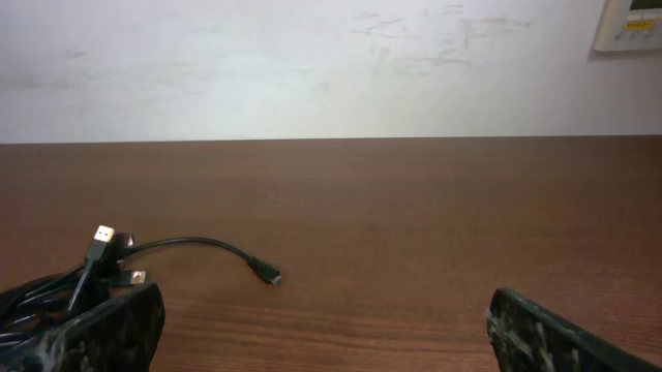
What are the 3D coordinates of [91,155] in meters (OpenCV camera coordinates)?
(-0.452, -0.056, 0.637)

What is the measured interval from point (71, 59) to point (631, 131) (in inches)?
39.49

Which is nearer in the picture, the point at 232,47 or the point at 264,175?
the point at 264,175

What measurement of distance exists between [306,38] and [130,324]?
21.60 inches

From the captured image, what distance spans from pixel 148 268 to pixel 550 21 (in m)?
0.646

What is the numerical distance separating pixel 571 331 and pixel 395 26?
1.785ft

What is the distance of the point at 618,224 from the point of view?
376mm

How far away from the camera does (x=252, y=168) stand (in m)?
0.550

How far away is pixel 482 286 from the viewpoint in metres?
0.311

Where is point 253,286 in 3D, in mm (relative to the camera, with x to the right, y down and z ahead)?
(-72, 100, 328)

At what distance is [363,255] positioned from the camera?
0.357m

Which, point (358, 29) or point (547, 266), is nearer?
point (547, 266)

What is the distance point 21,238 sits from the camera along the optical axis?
418 millimetres

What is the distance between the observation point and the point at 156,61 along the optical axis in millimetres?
596

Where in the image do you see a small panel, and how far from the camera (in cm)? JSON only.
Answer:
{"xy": [631, 25], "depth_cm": 48.9}

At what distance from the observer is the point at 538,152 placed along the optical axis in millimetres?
541

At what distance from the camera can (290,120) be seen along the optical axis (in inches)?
24.64

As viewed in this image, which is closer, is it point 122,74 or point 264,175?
point 264,175
